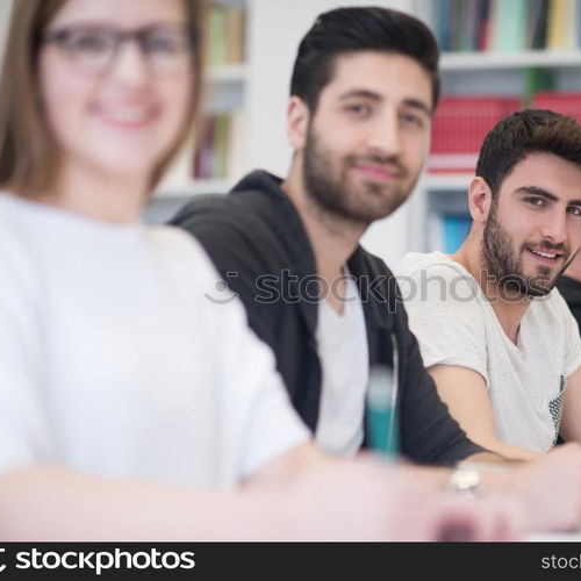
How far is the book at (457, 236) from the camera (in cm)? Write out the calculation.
Edges: (452, 215), (452, 253)
Physical span ≈ 12.6 cm
Span in pixels = 253 - 215 = 38 px
Focal length ≈ 1130 px
Distance from the camera = focal length * physical span / span in pixels = 1130 * 12.6 / 38 = 374.7 cm
